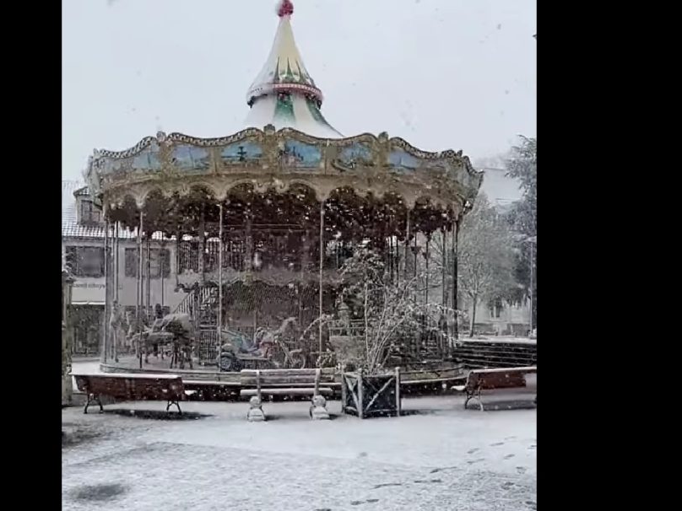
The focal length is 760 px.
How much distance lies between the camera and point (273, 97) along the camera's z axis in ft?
44.3

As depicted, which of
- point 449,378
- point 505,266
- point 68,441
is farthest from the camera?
point 505,266

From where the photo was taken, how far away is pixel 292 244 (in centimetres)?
1357

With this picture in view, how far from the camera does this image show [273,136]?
10407mm

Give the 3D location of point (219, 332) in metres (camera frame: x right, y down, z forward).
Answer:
(-1.76, 1.12, 10.95)

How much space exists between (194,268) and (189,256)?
31 cm

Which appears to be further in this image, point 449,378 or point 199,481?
point 449,378

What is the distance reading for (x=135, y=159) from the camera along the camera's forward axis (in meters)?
10.9

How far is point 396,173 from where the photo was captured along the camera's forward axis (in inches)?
435

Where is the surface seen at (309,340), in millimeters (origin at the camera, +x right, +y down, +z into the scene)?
(-511, 1371, 12314)

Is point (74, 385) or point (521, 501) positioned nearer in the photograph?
point (521, 501)

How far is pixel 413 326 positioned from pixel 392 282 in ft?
5.05

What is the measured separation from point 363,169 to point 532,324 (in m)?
16.3

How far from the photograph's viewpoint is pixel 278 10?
14787 mm

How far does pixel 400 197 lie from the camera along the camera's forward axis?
11966mm

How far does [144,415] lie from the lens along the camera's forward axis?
28.8ft

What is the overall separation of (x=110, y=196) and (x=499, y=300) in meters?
18.7

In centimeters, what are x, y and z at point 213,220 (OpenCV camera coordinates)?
(-242, -66, 1434)

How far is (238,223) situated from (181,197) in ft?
9.67

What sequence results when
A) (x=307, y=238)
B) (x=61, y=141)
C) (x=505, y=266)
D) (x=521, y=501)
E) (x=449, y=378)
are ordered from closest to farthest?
(x=61, y=141) < (x=521, y=501) < (x=449, y=378) < (x=307, y=238) < (x=505, y=266)

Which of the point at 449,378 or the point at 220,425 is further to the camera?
the point at 449,378

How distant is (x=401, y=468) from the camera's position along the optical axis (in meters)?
6.06

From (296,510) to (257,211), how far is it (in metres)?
9.25
